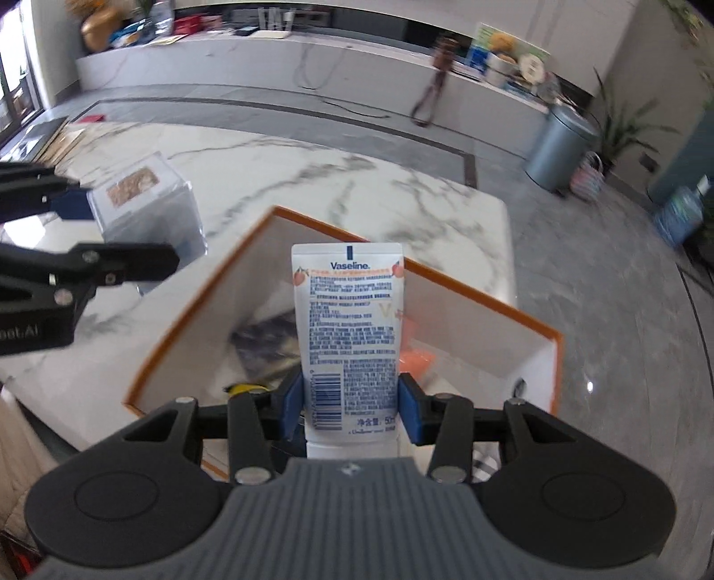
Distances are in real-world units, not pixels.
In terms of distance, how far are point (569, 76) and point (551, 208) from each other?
842 millimetres

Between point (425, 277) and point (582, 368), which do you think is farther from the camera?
point (582, 368)

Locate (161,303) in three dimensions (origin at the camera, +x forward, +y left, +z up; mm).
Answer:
(352, 228, -4)

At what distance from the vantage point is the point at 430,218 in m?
0.49

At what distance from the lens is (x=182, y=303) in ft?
1.17

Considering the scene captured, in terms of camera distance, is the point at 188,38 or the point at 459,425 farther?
the point at 188,38

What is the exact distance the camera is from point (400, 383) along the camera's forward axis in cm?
13.3

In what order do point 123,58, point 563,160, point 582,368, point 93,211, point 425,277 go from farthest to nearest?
point 123,58, point 563,160, point 582,368, point 425,277, point 93,211

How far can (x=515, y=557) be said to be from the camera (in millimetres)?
33

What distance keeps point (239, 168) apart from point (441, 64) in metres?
1.34

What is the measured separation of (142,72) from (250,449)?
8.072 ft

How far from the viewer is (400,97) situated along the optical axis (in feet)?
4.75

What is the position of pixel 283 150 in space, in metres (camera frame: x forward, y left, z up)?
(0.541, 0.123, 0.265)

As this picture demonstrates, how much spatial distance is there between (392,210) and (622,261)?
1453 millimetres

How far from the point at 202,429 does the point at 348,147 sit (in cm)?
137.8

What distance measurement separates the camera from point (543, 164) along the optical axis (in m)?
1.33

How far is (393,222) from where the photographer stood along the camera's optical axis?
0.47 metres

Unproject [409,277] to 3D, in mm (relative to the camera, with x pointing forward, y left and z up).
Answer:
(292, -50, 20)

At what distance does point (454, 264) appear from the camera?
0.45 m

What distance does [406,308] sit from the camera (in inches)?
13.02

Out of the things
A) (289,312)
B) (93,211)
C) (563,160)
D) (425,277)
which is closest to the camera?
(93,211)

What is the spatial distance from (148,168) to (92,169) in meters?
0.57

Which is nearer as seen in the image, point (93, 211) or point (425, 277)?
point (93, 211)
